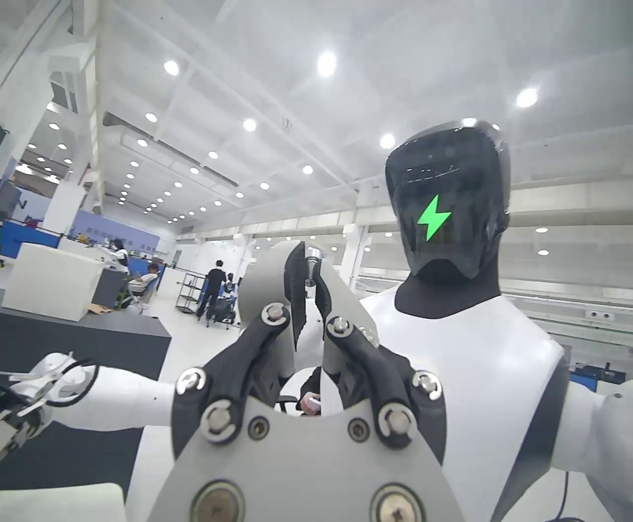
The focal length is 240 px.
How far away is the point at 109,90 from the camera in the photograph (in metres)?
4.210

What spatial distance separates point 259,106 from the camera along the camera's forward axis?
12.497ft

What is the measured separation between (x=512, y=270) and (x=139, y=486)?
21.751 ft

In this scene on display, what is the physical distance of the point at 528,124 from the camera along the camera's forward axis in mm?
2894

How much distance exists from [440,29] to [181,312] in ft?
21.254

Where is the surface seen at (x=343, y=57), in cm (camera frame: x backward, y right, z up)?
(-281.8, 43.4, 258.1)

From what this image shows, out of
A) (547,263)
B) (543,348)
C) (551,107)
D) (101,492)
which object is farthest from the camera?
(547,263)

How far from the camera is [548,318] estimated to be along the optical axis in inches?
185.44

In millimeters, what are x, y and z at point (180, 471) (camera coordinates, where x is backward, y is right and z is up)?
(-50, -29, -47)

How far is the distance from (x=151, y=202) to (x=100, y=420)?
809.5 centimetres

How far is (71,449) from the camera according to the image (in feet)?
2.630

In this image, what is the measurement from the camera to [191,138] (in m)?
4.965

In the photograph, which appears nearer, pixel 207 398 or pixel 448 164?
pixel 207 398

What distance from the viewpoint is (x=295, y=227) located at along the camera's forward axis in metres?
7.038

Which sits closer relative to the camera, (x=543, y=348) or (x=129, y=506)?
(x=543, y=348)

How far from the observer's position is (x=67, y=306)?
83.7cm

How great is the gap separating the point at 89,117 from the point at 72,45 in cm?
178.2

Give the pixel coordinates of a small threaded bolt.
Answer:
[311, 267]
